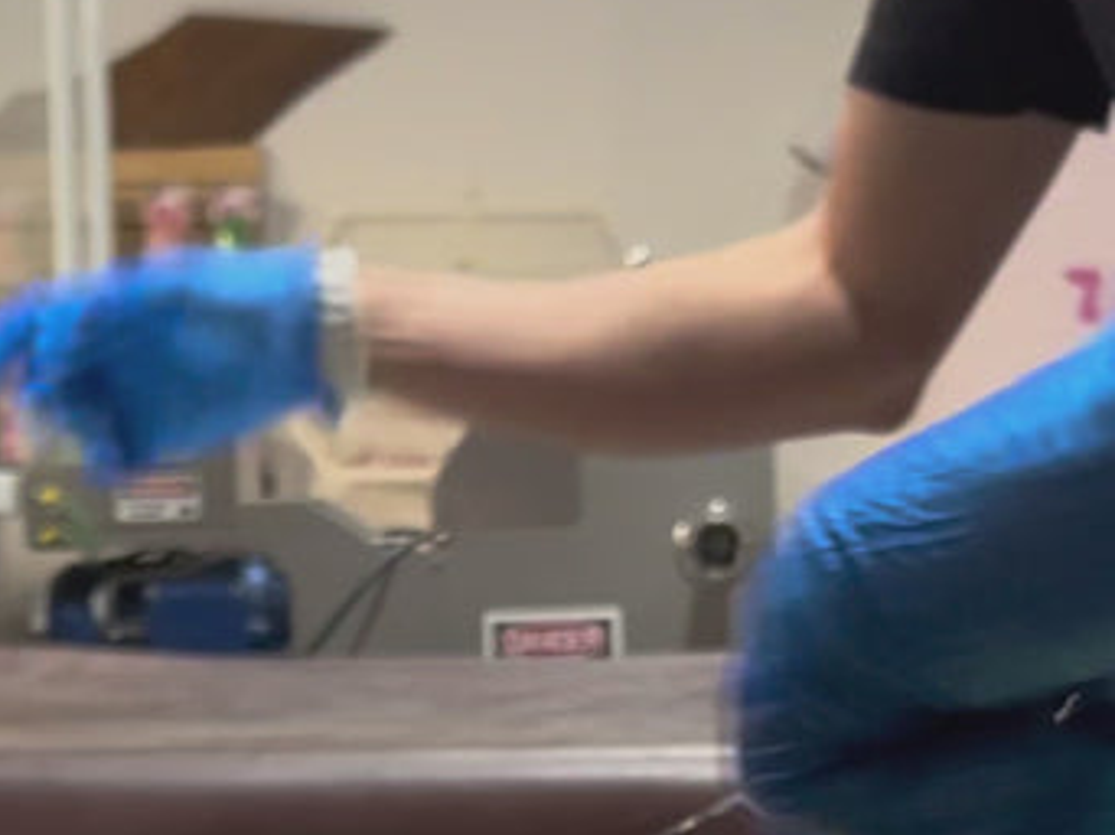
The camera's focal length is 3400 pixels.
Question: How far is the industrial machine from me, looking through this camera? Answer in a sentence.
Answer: It's about 9.8 feet away.

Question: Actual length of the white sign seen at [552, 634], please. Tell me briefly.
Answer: Approximately 0.4 feet.

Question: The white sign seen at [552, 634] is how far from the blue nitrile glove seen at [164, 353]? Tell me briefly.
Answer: Roughly 4.6 feet in a straight line.

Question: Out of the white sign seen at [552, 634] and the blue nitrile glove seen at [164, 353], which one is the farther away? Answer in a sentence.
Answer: I'd go with the white sign.

